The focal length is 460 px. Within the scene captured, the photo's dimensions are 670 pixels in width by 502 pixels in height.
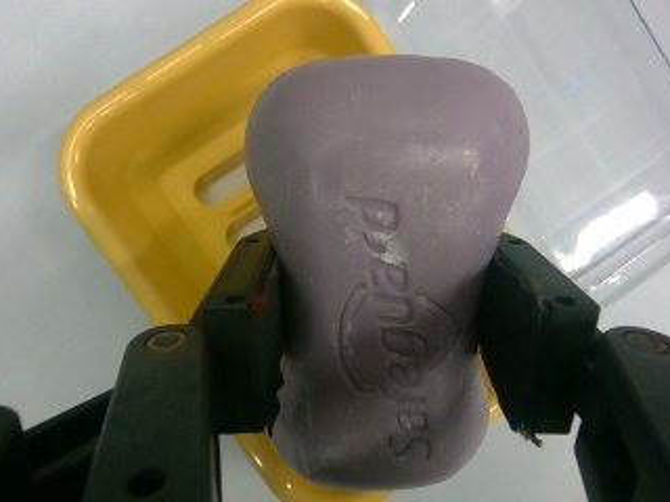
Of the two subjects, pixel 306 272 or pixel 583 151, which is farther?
pixel 583 151

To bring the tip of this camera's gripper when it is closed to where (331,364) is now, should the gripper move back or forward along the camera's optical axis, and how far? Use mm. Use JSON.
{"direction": "back", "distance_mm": 33}

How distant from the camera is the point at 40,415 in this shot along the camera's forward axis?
150mm

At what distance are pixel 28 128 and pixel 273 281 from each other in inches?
4.58

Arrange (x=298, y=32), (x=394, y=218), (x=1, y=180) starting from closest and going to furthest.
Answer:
(x=394, y=218)
(x=298, y=32)
(x=1, y=180)

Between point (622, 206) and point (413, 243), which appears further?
point (622, 206)

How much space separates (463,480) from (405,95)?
14.4 cm

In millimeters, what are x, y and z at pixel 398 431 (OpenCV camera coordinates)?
(11, 32, 81)

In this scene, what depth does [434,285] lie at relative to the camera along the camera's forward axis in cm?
7.6

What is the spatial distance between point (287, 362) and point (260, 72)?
0.285 ft

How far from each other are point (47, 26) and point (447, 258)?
0.150m

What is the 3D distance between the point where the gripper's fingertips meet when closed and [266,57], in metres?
0.070

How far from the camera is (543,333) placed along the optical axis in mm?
70

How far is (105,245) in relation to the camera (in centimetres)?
11.3

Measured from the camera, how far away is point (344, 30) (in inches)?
4.77

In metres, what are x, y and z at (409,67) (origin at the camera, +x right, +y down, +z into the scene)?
(0.013, -0.031, 0.077)

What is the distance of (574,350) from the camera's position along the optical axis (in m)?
0.071

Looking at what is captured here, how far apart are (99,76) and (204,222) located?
0.060 m

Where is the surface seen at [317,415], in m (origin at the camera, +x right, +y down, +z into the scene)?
(-0.003, 0.030, 0.083)

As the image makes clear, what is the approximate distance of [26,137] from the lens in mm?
146

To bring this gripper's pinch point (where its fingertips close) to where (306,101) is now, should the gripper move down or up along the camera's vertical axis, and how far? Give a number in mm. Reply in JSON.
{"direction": "up", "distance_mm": 32}

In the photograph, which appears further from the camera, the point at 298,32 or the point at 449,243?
the point at 298,32

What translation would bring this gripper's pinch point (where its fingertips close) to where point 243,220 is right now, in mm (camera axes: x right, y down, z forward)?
(-38, -17, 28)

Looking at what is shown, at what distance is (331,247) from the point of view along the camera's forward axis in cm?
7.4

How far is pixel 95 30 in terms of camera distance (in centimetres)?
14.6

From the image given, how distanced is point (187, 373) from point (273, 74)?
0.326 ft

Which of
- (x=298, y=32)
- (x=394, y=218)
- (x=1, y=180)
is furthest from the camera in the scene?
(x=1, y=180)
